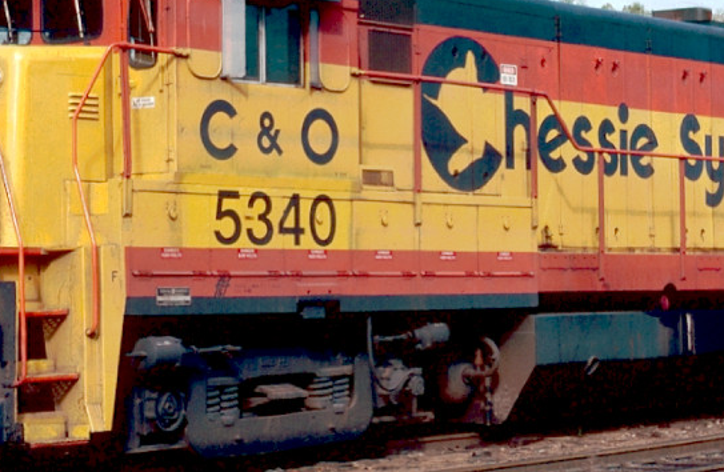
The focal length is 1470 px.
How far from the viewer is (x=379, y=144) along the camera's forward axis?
10.6 m

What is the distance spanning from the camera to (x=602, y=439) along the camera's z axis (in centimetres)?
1226

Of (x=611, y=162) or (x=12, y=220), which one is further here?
(x=611, y=162)

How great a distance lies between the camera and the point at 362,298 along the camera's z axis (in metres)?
10.2

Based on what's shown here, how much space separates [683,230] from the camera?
12864mm

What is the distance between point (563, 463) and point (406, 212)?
208cm

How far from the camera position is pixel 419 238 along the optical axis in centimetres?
1068

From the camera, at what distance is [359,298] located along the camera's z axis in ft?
33.4

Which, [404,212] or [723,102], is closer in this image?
[404,212]

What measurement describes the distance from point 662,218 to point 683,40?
1760 millimetres

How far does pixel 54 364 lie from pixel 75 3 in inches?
94.2

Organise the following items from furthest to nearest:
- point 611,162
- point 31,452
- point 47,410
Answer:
point 611,162, point 31,452, point 47,410

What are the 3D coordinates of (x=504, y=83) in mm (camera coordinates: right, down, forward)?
(1166, -1248, 11995)

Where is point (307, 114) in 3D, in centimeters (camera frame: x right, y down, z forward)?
(-37, -83, 998)

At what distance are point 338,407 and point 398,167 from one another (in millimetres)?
1798

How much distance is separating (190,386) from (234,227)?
105 centimetres

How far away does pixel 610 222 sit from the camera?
41.8 ft

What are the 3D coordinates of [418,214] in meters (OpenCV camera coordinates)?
(0.41, -0.16, 10.68)

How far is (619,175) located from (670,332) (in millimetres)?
1437

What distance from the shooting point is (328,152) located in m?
10.1

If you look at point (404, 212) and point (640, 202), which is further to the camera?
point (640, 202)

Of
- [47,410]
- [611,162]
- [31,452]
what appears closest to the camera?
[47,410]

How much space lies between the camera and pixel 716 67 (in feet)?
46.1
